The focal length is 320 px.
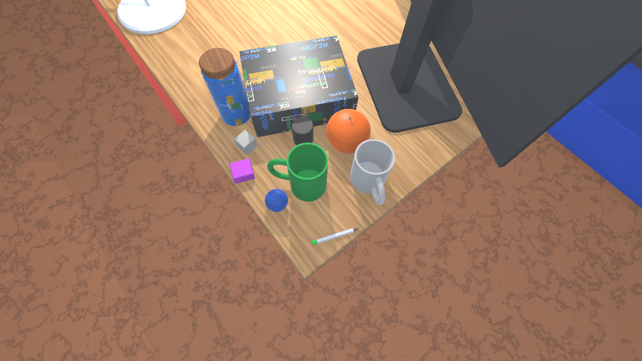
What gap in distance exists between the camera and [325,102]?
58.0cm

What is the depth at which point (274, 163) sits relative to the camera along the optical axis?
51.6cm

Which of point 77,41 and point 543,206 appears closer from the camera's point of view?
point 543,206

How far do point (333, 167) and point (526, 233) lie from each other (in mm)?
996

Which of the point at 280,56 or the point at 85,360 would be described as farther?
the point at 85,360

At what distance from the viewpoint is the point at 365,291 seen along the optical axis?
1.119m

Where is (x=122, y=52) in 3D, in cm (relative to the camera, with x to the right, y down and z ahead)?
(-95.7, -61.8, 155.0)

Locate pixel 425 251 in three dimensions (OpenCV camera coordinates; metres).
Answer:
(0.386, 0.262, 1.179)

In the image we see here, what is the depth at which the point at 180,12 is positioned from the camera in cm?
74.4

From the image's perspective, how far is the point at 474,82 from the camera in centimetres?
46.0

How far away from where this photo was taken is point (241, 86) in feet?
1.845

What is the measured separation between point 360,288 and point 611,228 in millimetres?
995

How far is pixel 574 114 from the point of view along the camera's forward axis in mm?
1258

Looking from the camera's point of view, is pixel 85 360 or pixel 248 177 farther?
pixel 85 360

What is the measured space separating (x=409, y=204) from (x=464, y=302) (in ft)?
1.277

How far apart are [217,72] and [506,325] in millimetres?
1178

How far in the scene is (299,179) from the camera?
1.612 feet
